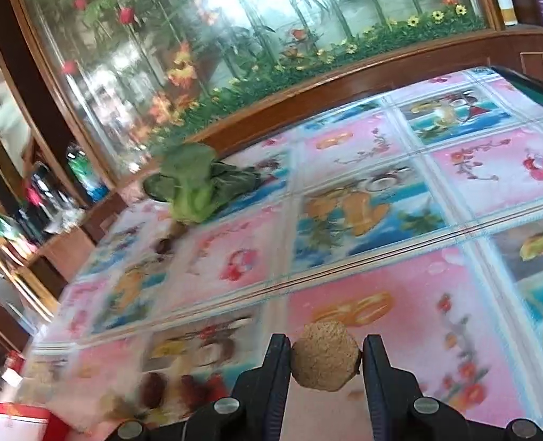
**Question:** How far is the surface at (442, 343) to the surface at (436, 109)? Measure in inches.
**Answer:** roughly 12.7 in

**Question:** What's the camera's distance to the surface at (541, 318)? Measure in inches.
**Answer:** roughly 4.5 in

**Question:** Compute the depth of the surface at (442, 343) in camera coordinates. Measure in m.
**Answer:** roughly 0.135 m

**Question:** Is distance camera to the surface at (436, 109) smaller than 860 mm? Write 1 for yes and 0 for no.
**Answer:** 1

